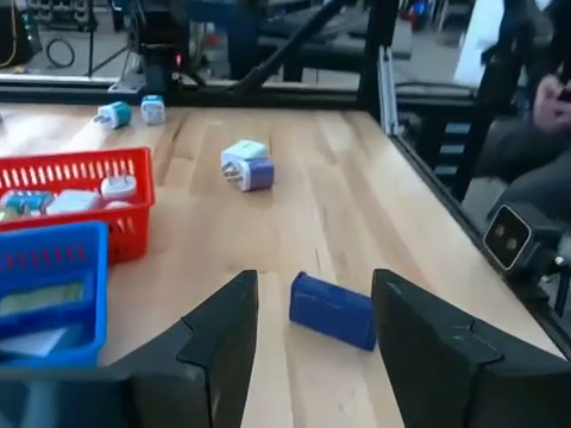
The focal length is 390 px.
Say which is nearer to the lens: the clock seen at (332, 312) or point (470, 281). The clock seen at (332, 312).
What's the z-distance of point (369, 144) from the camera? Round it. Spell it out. Fifty-six centimetres.
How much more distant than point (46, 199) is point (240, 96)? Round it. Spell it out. Thirty-four centimetres.
